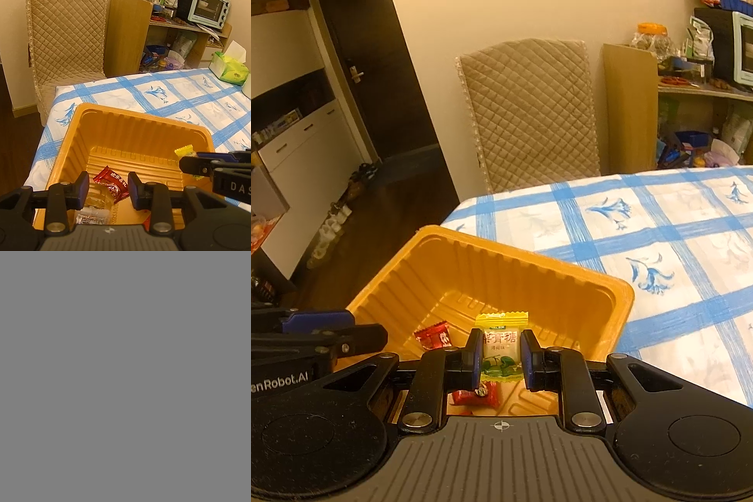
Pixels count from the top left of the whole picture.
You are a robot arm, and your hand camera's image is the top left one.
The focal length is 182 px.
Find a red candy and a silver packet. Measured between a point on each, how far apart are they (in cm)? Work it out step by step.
Red candy: at (112, 184), depth ~ 24.0 cm
Silver packet: at (92, 217), depth ~ 19.9 cm
Difference in the image plane ~ 4.0 cm
Depth difference = 24.0 - 19.9 = 4.1 cm
Straight-line distance = sqrt(difference in the image plane**2 + depth difference**2) = sqrt(4.0**2 + 4.1**2) = 5.7 cm
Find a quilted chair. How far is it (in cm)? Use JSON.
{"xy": [67, 38], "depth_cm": 85.5}
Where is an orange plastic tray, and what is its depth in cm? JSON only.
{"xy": [138, 123], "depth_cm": 26.7}
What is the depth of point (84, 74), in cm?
103.5
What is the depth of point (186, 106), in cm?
40.8
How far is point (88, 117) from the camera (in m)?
0.264
